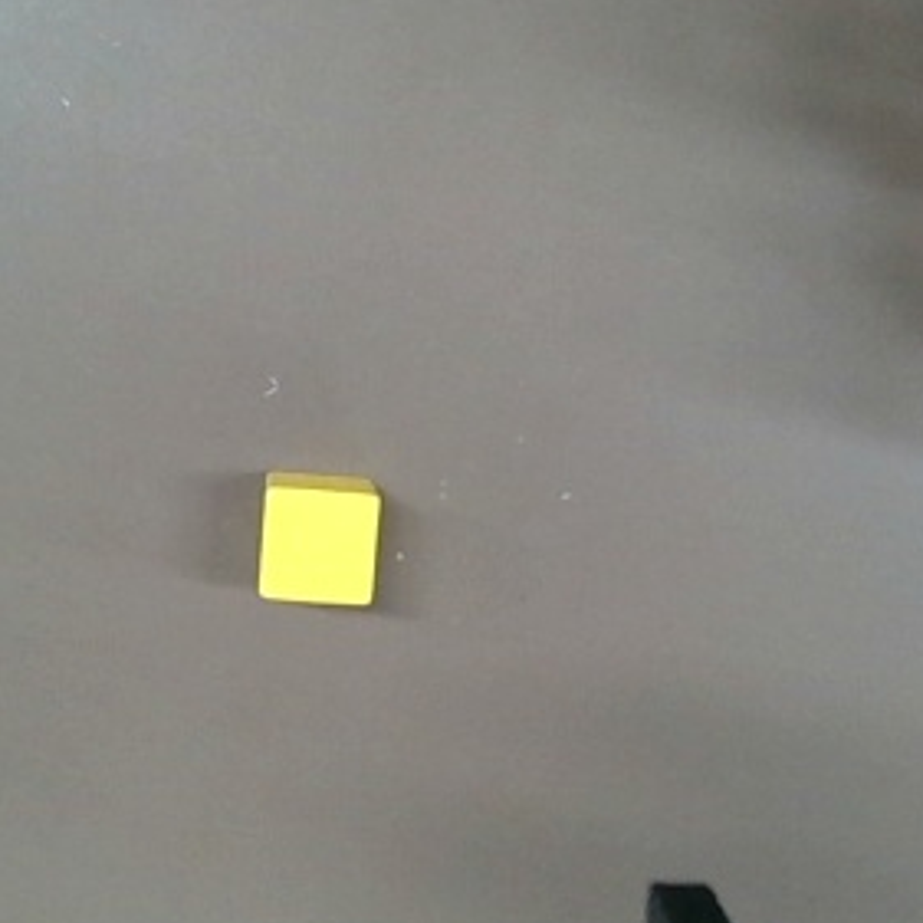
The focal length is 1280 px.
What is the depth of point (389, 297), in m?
0.58
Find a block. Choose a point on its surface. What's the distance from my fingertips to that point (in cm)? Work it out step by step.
Where the fingertips would meet: at (285, 914), depth ≈ 16.4 cm
Block: at (316, 543), depth ≈ 55.0 cm
Forward = object depth - fingertip depth = 55.0 - 16.4 = 38.6 cm
Right of the fingertips ≈ -1.2 cm
Down from the fingertips ≈ -2.0 cm
Distance = √(forward² + right² + down²) = √(38.6² + (-1.2)² + (-2.0)²) = 38.7 cm
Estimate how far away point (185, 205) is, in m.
0.57
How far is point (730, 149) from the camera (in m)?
0.58
